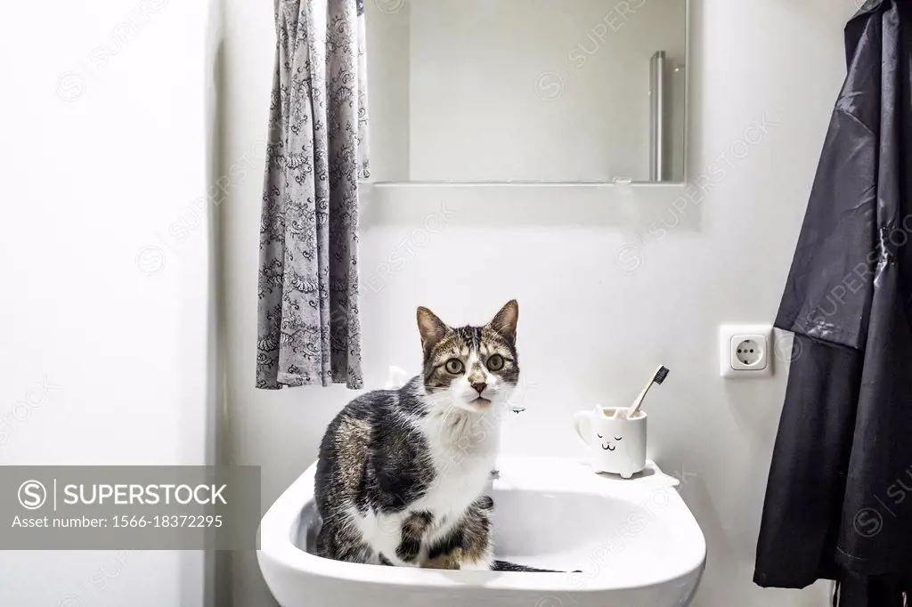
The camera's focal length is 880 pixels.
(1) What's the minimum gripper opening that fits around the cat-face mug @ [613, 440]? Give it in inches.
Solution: 4.0
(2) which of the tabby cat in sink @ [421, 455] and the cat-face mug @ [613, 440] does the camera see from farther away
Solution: cat-face mug
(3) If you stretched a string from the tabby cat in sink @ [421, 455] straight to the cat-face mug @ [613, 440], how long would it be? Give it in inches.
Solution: 12.8
